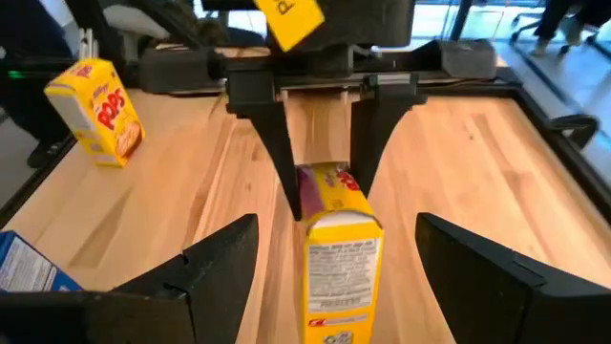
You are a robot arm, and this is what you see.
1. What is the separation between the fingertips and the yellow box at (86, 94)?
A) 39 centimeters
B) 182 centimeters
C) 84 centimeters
A
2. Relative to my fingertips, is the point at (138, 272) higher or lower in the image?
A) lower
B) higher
A
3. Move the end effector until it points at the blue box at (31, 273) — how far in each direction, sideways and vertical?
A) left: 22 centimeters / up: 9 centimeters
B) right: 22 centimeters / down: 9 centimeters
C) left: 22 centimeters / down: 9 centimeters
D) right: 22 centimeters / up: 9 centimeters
C
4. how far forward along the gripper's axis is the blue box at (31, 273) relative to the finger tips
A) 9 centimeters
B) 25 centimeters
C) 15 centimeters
A
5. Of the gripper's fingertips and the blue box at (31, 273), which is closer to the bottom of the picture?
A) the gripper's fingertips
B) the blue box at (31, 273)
B
